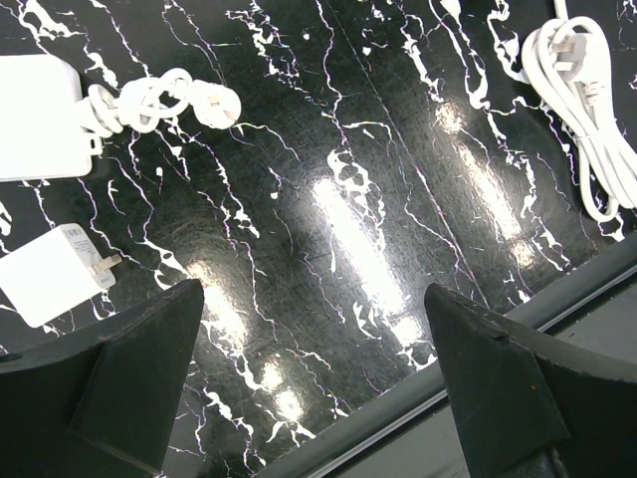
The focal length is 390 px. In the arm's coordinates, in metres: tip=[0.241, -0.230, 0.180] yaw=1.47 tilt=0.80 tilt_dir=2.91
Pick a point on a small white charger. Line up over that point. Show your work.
Small white charger: at (58, 271)
Spot straight below the gripper: (290, 250)
Offset right in the image ≈ -0.164 m
Offset up in the image ≈ -0.012 m
Image right, in the arm's axes = (cos(yaw), sin(yaw)) = (cos(1.47), sin(1.47)) = (0.101, 0.995)
Image up, in the arm's axes = (-sin(yaw), cos(yaw)) = (-0.995, 0.101)
Move = offset right · image right + offset up · image up = -0.164 · (0.101, 0.995) + (-0.012) · (-0.995, 0.101) = (-0.005, -0.164) m
New position = tip + move = (0.241, -0.230) + (-0.005, -0.164) = (0.236, -0.394) m
Distance to move = √((-0.005)² + (-0.164)²) = 0.164 m
Lined up before moving (within 0.02 m)? 0.164 ≥ 0.02, so no
